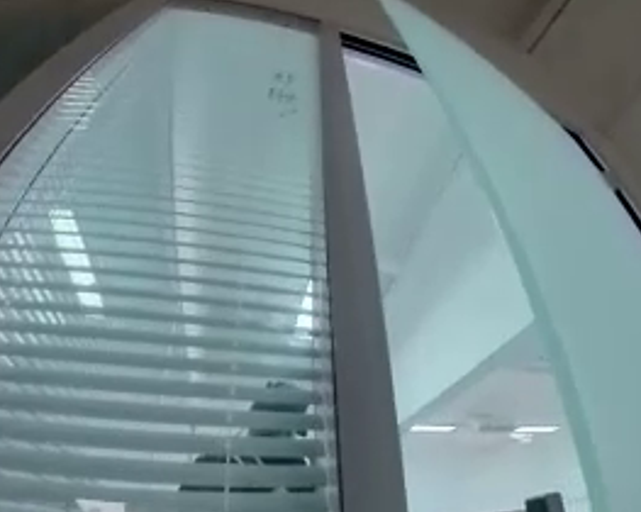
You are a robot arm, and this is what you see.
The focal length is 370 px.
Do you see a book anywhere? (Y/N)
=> N
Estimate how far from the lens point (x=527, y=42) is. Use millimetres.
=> 2055 millimeters
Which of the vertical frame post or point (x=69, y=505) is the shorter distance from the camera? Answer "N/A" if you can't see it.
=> point (x=69, y=505)
